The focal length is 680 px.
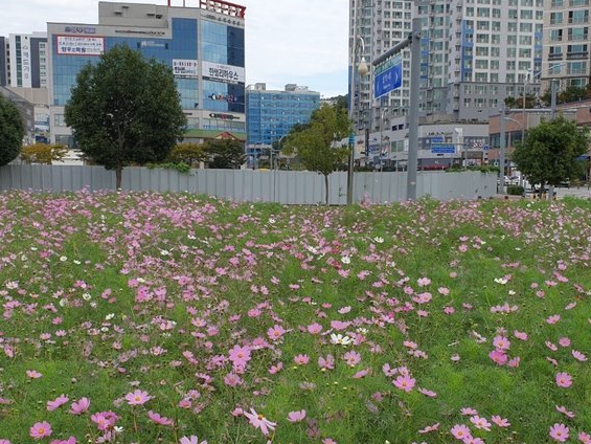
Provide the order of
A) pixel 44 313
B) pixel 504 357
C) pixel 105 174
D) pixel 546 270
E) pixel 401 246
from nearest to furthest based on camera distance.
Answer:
pixel 504 357 < pixel 44 313 < pixel 546 270 < pixel 401 246 < pixel 105 174

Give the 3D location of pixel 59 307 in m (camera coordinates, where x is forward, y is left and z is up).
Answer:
(6.21, 2.12, -0.77)

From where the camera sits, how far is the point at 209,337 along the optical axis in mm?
5131

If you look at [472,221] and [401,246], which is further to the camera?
[472,221]

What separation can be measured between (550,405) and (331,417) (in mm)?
1431

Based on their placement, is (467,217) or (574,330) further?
(467,217)

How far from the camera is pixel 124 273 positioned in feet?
23.5

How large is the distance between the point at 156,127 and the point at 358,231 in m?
26.1

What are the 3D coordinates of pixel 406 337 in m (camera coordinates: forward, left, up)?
(5.20, -0.87, -0.90)

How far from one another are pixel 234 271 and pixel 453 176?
107 feet

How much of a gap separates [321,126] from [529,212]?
20681 mm

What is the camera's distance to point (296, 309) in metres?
6.28

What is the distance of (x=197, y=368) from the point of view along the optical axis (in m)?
4.49

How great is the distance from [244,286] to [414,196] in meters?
13.3

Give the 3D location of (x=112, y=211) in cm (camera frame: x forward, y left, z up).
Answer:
(1228, 321, 17)

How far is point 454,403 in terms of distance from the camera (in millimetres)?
3646

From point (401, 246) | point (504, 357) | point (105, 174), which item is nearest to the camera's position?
point (504, 357)

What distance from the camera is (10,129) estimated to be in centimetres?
3324

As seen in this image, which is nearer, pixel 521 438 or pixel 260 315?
pixel 521 438

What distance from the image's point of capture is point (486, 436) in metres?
3.43

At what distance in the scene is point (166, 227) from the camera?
1026 cm

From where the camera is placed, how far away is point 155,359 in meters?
4.59

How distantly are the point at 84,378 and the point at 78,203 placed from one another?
1009 centimetres
